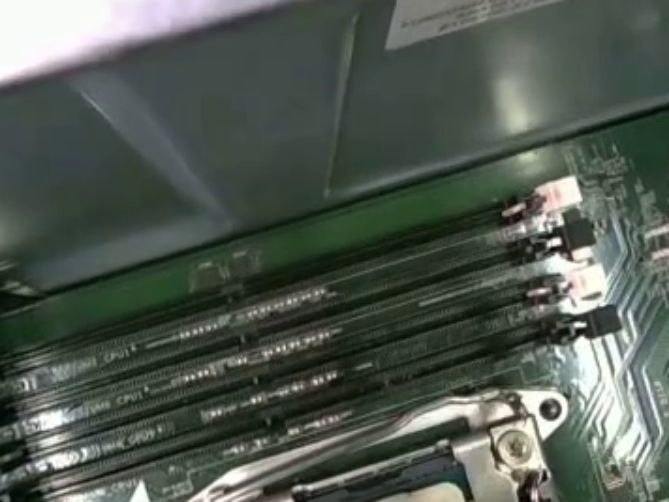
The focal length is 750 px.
[INFO] dist the spot at (155, 70) to the spot at (36, 348) (mm): 123
[INFO] the spot at (451, 239)–the spot at (81, 262) distance (mm): 88
[INFO] measured depth of the spot at (81, 262) (mm): 174
[INFO] nearest to cam (the spot at (666, 141)|the spot at (155, 70)): spot at (155, 70)
[INFO] the spot at (217, 143) z-depth (mm): 105
[INFO] true distance the spot at (217, 143) to the spot at (666, 141) (mm): 133
[INFO] camera depth of the spot at (354, 489) (mm): 174
